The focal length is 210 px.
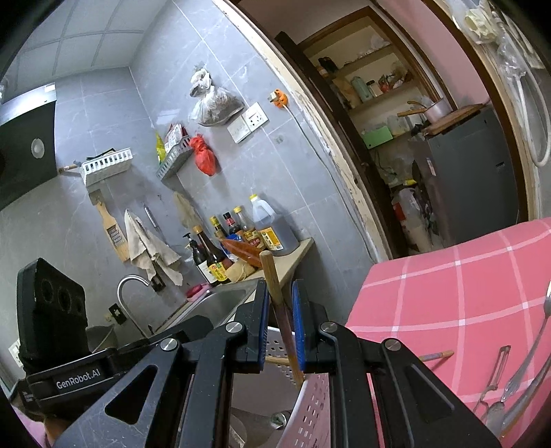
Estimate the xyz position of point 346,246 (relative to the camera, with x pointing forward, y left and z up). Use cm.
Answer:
(75.3, -25.7, -5.2)

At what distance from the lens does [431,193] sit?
42.96 inches

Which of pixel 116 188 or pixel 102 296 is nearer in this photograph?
pixel 102 296

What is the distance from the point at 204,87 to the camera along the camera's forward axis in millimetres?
628

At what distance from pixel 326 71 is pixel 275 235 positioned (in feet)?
5.432

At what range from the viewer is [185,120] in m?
0.836

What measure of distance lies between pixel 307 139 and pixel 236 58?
43.8 cm

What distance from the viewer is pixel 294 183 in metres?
0.740

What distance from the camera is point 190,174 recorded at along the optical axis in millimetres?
971

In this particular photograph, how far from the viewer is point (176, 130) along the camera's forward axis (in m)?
0.816

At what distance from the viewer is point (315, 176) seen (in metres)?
0.695

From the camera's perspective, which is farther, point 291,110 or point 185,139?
point 185,139

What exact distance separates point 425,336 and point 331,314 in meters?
0.784

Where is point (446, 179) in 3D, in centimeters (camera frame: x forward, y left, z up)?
(74.1, -79.8, 25.2)

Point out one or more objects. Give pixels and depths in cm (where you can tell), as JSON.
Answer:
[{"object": "white perforated basket", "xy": [310, 414]}, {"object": "pink checked cloth", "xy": [448, 293], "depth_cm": 22.1}]

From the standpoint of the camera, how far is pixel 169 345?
6.1cm

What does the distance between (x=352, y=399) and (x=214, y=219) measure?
97.0 centimetres

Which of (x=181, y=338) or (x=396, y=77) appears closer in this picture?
(x=181, y=338)
